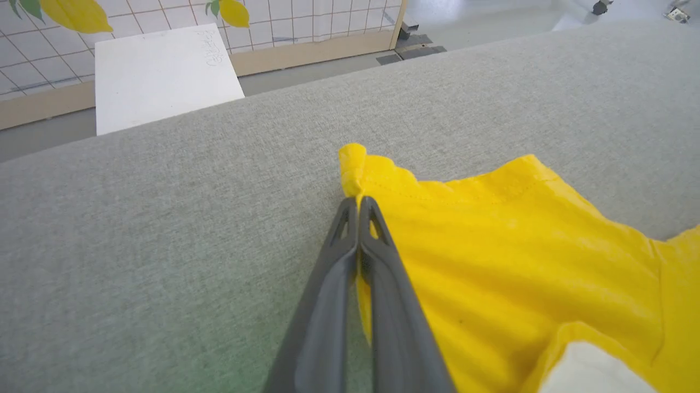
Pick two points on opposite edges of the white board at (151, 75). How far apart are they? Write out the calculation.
Real size ≈ 22.0 cm
Edges: (95, 90), (228, 55)
Size in pixels = √((228 - 95)² + (90 - 55)²) = 138 px
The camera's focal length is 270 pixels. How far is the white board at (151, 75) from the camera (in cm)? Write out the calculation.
Depth = focal length × real size / size in pixels = 270 × 22.0 / 138 = 43.0 cm
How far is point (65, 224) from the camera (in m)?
0.10
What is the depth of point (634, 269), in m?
0.12
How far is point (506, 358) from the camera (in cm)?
10.0
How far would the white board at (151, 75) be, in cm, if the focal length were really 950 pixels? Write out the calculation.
Depth = focal length × real size / size in pixels = 950 × 22.0 / 138 = 151.4 cm
